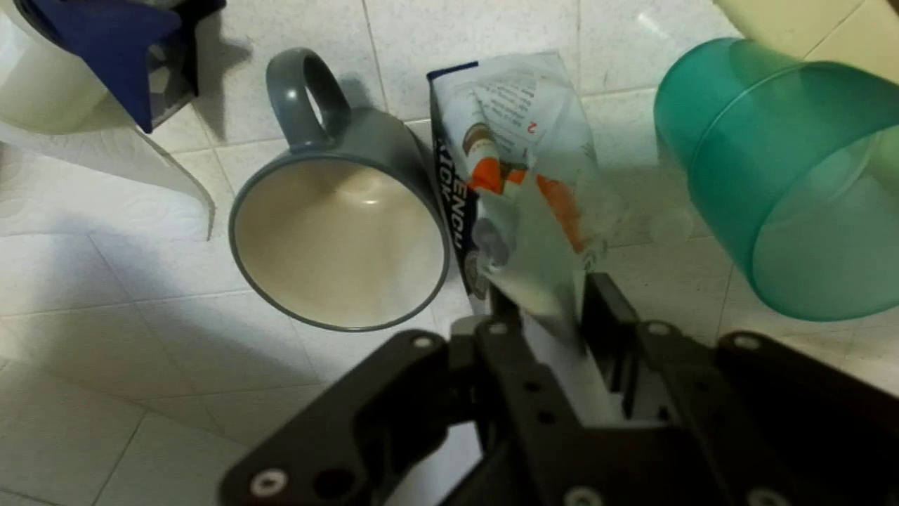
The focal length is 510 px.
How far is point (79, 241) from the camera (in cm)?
34.9
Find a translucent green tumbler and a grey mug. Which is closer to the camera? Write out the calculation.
Translucent green tumbler: at (772, 176), depth ≈ 17.7 cm
Grey mug: at (336, 247), depth ≈ 27.8 cm
Comparison: 17.7 < 27.8
Answer: translucent green tumbler
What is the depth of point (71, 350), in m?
0.41
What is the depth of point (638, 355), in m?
0.12
